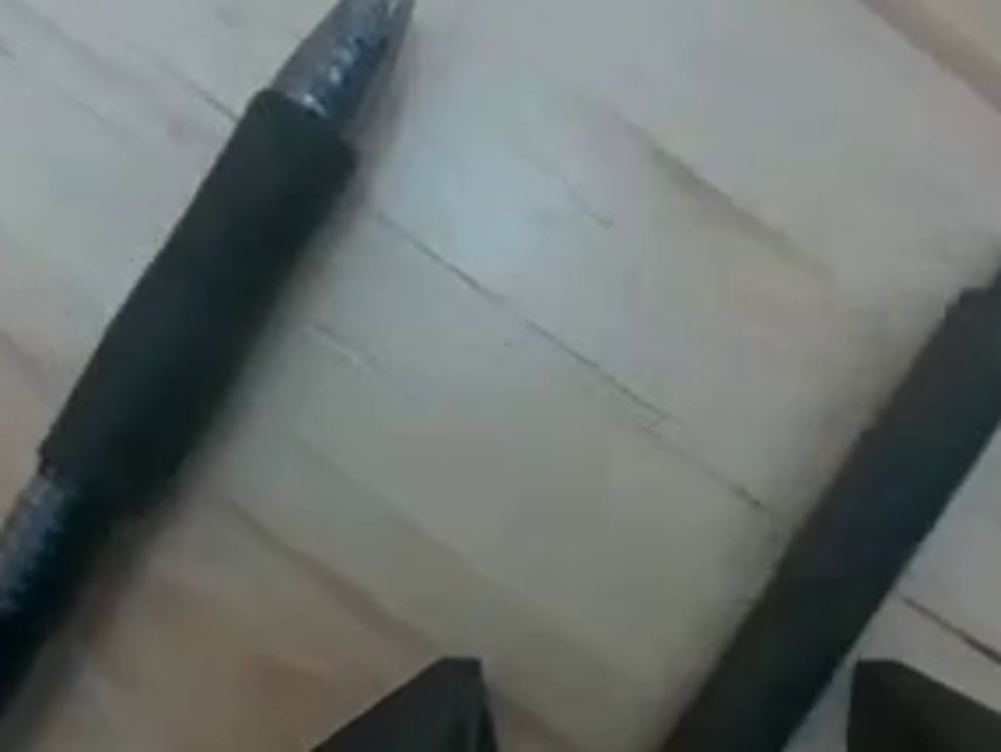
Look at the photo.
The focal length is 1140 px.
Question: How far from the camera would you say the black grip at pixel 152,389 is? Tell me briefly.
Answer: The black grip at pixel 152,389 sits 10 cm from the camera.

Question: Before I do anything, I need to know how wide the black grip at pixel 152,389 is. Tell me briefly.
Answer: Side to side, the width of the black grip at pixel 152,389 is about 1 cm.

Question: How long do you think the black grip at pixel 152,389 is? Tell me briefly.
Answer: At full length, the black grip at pixel 152,389 measures close to 4 cm.

